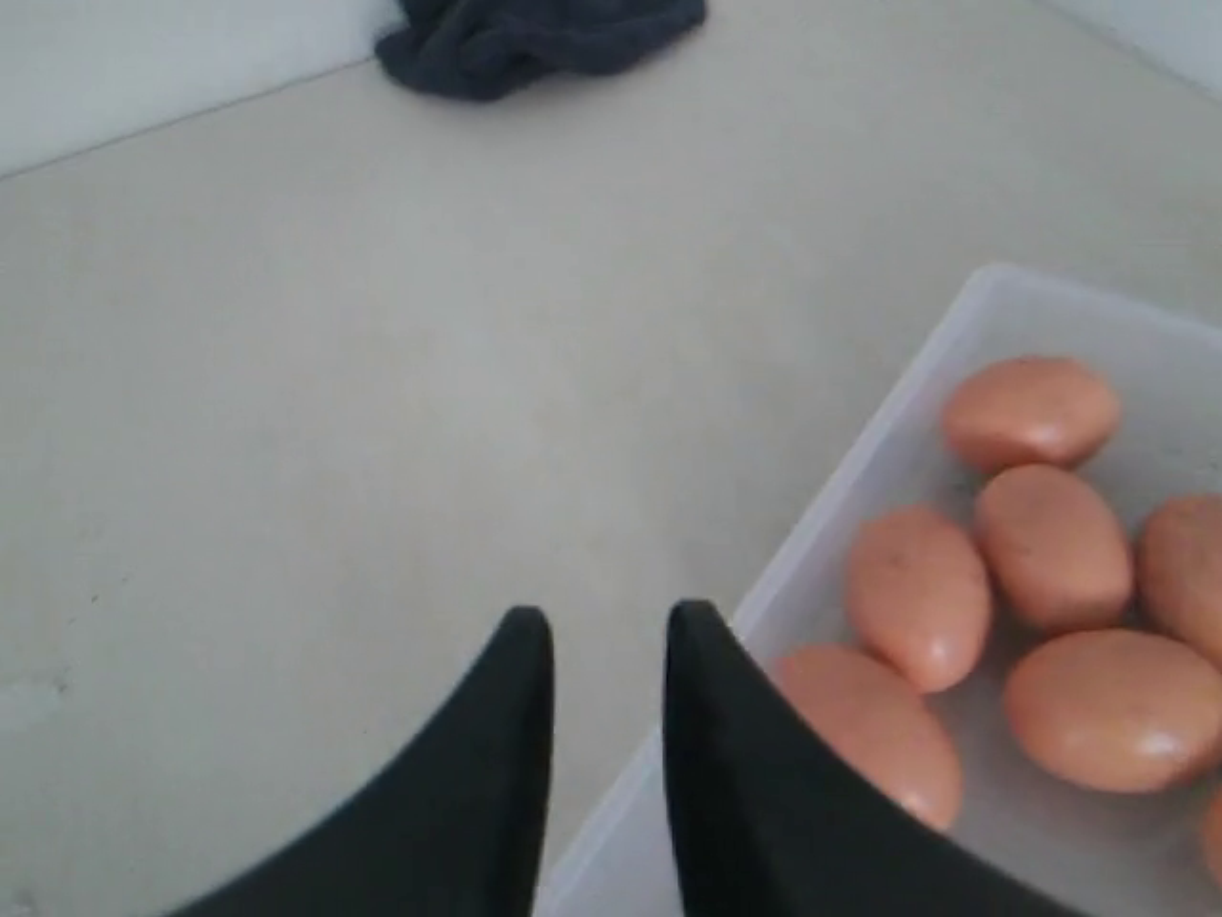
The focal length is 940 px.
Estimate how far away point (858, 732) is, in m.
0.252
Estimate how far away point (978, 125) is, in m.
0.505
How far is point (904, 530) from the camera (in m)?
0.290
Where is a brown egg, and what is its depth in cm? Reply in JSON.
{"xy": [850, 698], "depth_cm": 25.8}
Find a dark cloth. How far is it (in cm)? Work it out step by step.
Pixel: (461, 48)
Endpoints: (377, 50), (653, 50)
Apparent size = 653 − 377 = 276 px
True size ≈ 17.6 cm
Depth = focal length × true size / apparent size = 940 × 17.6 / 276 = 59.9 cm
